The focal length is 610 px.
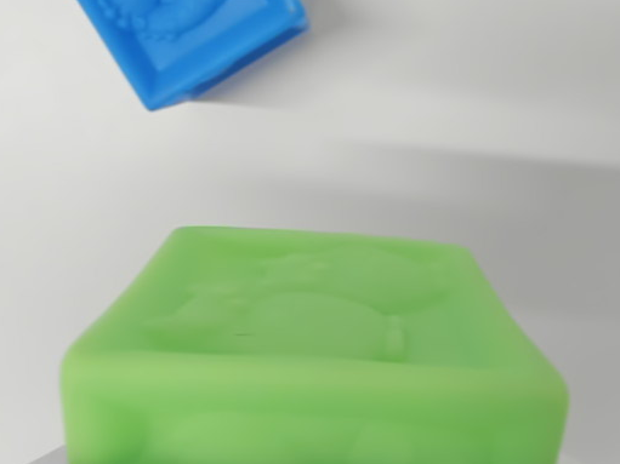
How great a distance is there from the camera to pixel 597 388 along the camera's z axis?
25.6 cm

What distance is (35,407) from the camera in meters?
0.265

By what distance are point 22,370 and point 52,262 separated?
51mm

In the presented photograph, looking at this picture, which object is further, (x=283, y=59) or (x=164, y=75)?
(x=283, y=59)

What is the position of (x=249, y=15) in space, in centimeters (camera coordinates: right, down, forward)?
(-1.7, -6.2, 17.8)

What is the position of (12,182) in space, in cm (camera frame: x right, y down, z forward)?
(-11.4, -1.9, 24.0)

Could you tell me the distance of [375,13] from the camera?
0.727ft

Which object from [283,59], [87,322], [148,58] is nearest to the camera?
[148,58]

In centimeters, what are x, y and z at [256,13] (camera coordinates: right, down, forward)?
(-1.5, -6.2, 17.7)

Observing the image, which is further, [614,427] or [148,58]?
[614,427]

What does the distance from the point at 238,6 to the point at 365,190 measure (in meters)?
0.088

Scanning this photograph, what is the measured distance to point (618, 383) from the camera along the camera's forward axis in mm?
255

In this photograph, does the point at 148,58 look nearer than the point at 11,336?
Yes

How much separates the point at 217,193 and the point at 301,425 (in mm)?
174

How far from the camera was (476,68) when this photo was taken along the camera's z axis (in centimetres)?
22.5

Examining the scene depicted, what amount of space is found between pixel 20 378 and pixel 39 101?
0.381 ft

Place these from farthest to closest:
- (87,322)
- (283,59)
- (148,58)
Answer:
(87,322) > (283,59) > (148,58)

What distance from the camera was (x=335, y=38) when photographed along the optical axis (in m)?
0.224

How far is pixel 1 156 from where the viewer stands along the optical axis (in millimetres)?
238

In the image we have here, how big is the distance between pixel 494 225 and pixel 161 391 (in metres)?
0.191

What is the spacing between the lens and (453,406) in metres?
0.072

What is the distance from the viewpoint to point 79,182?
24.0 cm
